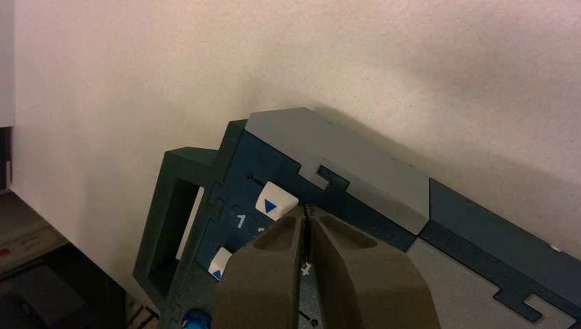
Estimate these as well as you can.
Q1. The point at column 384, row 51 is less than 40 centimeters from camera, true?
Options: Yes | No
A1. Yes

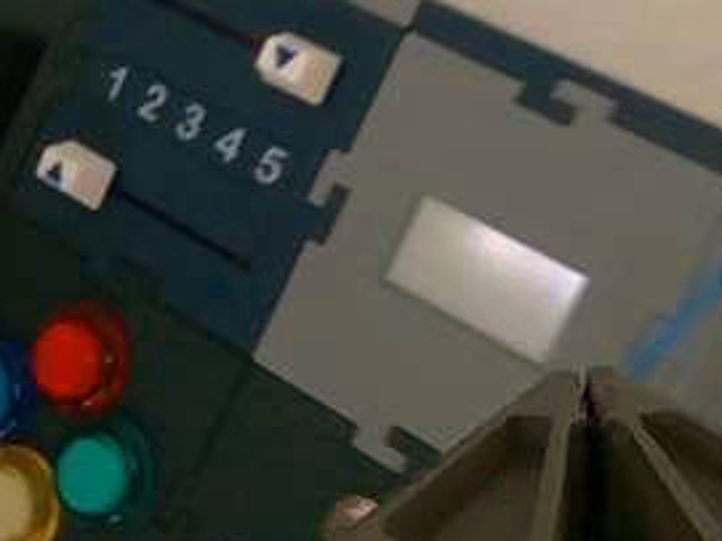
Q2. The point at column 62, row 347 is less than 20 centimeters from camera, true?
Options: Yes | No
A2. No

